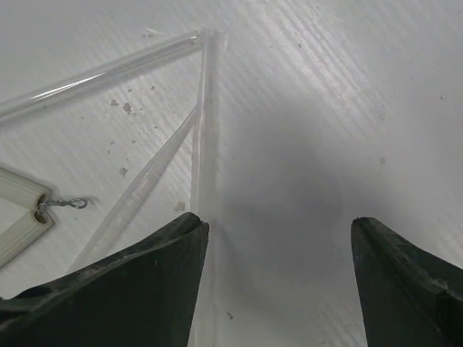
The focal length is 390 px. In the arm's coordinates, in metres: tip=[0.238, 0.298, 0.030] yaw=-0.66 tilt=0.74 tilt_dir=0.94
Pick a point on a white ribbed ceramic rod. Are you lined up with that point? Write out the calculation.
White ribbed ceramic rod: at (13, 241)
Where the gripper would land if it went straight down: (278, 210)
Offset right in the image: about -0.114 m
Offset up in the image: about -0.013 m
Image right, in the arm's axes = (cos(yaw), sin(yaw)) = (cos(-0.66), sin(-0.66)) = (0.790, -0.613)
Image up, in the arm's axes = (-sin(yaw), cos(yaw)) = (0.613, 0.790)
Move = offset right * image right + offset up * image up = -0.114 * (0.790, -0.613) + (-0.013) * (0.613, 0.790) = (-0.098, 0.060) m
Target = tip + move = (0.238, 0.298) + (-0.098, 0.060) = (0.140, 0.358) m
Distance to move = sqrt((-0.098)^2 + 0.060^2) = 0.115 m
Lined up (within 0.02 m)? 0.115 >= 0.02, so no
